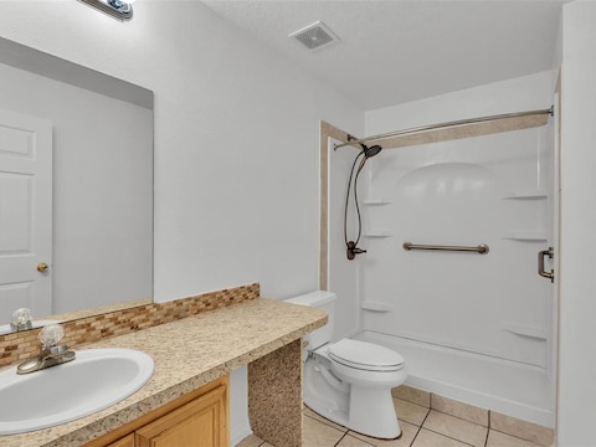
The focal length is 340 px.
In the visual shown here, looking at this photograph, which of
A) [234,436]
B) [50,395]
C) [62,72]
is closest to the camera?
[50,395]

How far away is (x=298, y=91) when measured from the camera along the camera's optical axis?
233 centimetres

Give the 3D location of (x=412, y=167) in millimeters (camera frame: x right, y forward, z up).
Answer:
(1013, 2990, 499)

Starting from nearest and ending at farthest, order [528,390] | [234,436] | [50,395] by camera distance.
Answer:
[50,395] < [234,436] < [528,390]

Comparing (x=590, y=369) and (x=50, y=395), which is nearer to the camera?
(x=50, y=395)

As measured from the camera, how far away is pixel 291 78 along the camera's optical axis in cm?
227

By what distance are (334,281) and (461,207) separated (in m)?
1.20

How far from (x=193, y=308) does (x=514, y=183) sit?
2456 millimetres

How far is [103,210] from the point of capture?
4.34 feet

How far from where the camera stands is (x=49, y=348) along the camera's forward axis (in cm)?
105

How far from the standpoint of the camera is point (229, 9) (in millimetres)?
1720

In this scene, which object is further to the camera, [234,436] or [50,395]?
[234,436]

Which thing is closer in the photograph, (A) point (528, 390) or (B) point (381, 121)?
(A) point (528, 390)

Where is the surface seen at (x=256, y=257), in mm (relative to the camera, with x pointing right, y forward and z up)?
(-247, 1992, -202)

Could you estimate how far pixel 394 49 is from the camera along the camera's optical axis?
6.83 ft

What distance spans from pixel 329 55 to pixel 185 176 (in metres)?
1.26

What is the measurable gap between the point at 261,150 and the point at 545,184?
2.02m

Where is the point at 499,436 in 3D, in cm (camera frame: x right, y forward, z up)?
(115, 194, -122)

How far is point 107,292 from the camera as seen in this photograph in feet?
4.33

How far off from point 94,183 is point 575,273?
209 centimetres

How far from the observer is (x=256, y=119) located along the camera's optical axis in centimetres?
200

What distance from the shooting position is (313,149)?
249cm

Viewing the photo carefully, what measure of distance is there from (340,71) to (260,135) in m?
0.84
